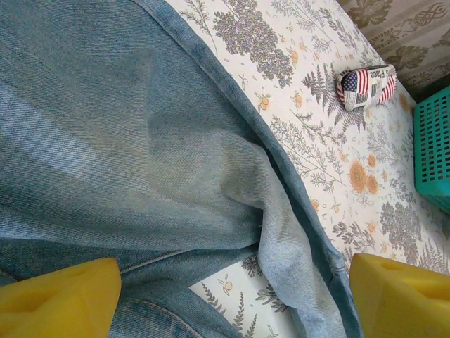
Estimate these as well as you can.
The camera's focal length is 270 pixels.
Input: Where does the trousers at x=140, y=141 sit laterally compared with the fingertips? (in centimeters)
Output: 6.3 cm left.
Input: How far is the trousers at x=140, y=141 in front of your fingers, counting only the gripper's forward direction? (in centimeters)
Output: About 11.3 cm.
